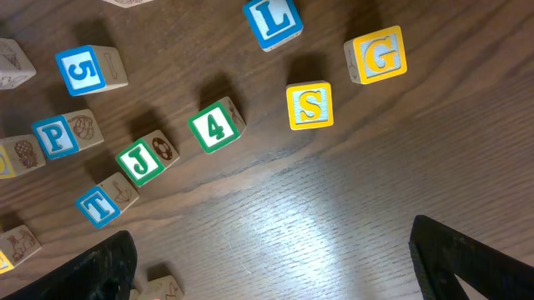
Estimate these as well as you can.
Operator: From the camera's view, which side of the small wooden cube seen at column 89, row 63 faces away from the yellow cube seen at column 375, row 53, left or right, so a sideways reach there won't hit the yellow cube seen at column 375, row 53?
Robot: left
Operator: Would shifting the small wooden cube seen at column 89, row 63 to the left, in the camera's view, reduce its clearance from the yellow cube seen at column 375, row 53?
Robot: no
